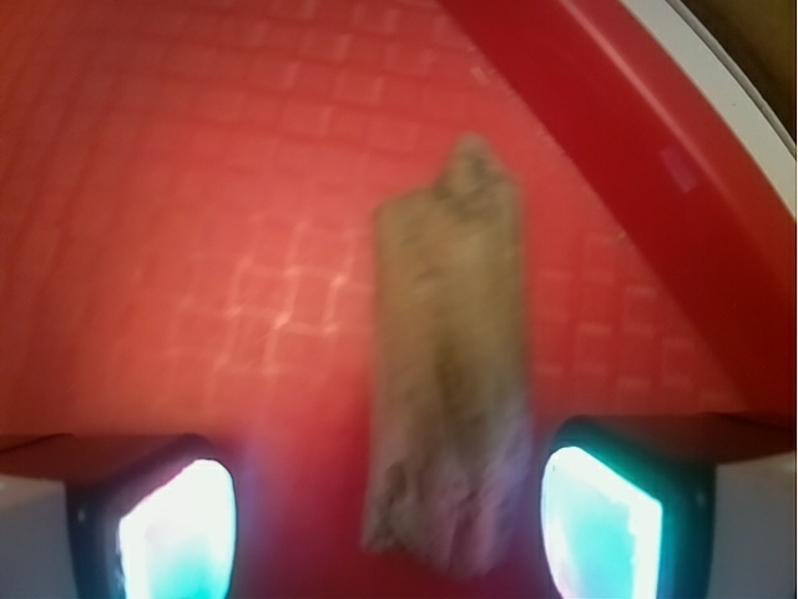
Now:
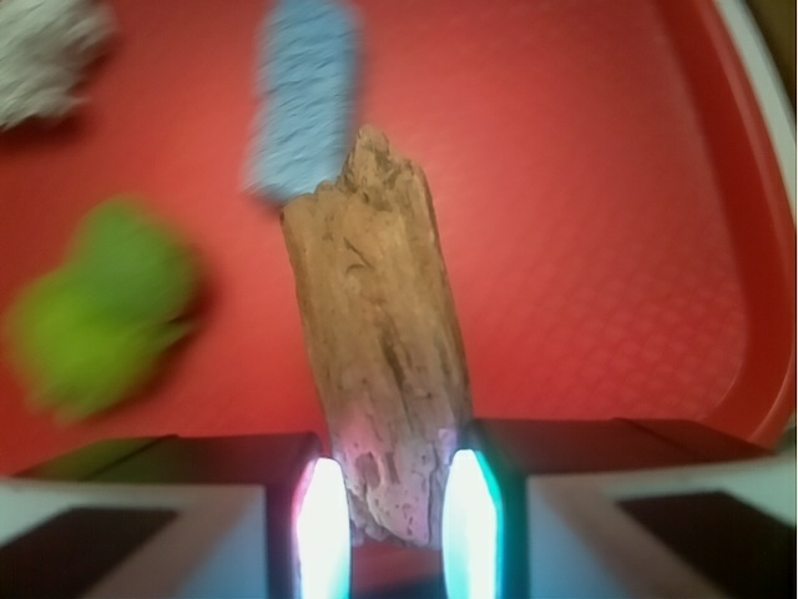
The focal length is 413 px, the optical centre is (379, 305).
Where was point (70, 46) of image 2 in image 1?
out of view
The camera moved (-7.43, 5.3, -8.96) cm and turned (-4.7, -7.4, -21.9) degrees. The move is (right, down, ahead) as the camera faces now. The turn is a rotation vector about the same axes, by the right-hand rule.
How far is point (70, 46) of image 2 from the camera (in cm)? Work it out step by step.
Same point in image 1: out of view, so can't triangulate
Depth by eye ~ 13.7 cm
